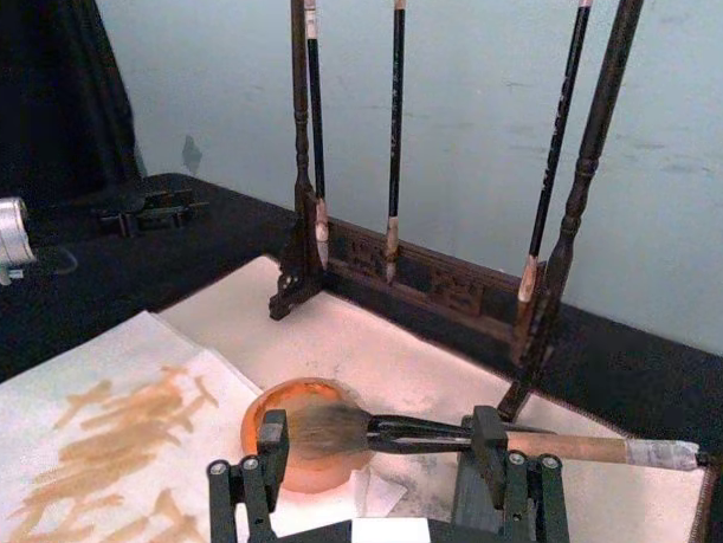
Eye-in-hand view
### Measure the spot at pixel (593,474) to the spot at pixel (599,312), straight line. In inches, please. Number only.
8.7

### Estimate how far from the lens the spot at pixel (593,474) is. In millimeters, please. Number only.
332

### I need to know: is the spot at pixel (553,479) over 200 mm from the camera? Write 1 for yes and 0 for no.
0

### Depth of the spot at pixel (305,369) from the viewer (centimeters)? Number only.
43.6

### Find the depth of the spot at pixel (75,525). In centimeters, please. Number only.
30.8

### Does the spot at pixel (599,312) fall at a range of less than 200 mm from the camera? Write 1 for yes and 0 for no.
0

